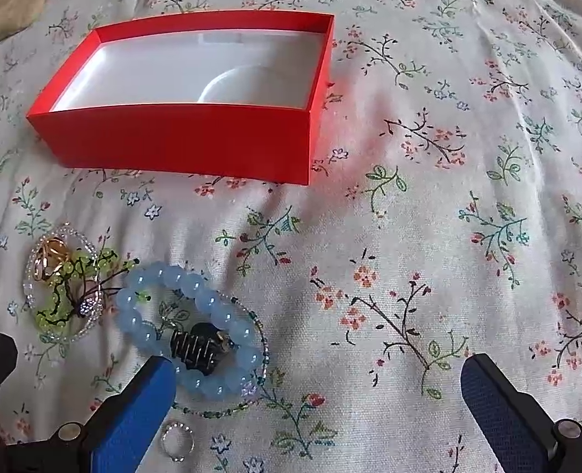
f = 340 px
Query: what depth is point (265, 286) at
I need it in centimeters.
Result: 16.0 cm
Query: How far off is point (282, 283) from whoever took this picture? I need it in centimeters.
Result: 15.9 cm
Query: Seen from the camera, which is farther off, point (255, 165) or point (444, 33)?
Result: point (444, 33)
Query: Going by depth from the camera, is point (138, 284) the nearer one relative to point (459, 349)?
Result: no
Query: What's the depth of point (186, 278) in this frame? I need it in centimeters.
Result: 16.3 cm
